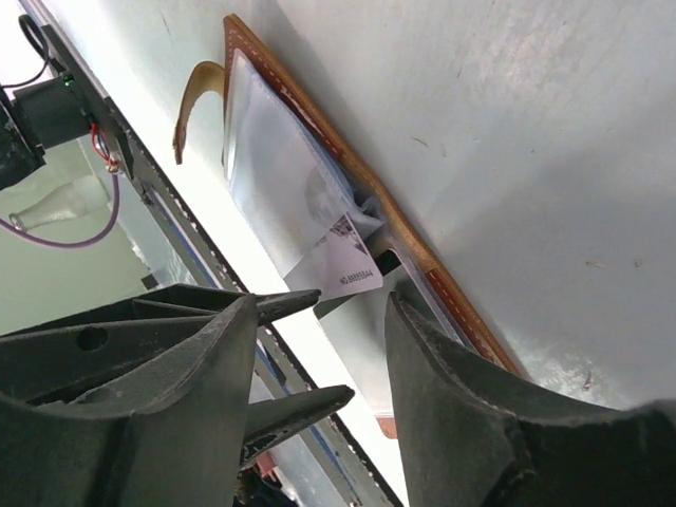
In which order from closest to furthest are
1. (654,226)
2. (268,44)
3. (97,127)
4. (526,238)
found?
(654,226) < (526,238) < (268,44) < (97,127)

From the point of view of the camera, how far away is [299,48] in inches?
5.41

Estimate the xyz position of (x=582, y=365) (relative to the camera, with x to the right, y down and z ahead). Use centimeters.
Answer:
(5.7, 2.6, 10.8)

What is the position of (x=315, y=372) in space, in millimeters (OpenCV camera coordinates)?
(-15, 77, 295)

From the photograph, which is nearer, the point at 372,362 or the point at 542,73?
the point at 542,73

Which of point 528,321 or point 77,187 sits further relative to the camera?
point 77,187

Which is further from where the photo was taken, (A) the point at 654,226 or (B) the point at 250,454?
(B) the point at 250,454

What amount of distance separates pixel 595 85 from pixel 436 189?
0.157 ft

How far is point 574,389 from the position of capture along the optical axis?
0.372 ft

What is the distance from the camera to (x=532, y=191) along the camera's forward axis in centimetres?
9.6

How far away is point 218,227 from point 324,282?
0.169 meters

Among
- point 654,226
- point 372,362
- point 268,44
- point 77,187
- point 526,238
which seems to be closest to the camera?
point 654,226

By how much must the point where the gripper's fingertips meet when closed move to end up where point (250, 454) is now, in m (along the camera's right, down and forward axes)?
(-0.026, 0.057, 0.015)

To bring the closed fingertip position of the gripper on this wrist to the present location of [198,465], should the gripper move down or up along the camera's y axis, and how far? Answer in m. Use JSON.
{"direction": "down", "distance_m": 0.019}

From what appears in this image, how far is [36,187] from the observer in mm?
837

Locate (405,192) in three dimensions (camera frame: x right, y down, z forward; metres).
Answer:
(0.019, -0.017, 0.130)

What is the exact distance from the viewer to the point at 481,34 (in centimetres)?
8.8

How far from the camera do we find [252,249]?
278 millimetres

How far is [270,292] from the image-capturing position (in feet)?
0.952

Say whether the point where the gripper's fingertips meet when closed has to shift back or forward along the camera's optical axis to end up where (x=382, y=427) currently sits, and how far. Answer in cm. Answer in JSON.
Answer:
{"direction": "forward", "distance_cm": 5.6}

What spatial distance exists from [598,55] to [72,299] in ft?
4.505

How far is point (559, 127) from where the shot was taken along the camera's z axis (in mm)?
84

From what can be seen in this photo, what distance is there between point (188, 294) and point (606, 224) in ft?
0.553

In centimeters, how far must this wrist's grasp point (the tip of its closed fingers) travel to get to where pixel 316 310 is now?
5.9

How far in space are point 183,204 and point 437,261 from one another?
0.298 m

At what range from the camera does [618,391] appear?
0.102 m

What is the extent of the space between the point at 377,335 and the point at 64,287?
4.053 ft
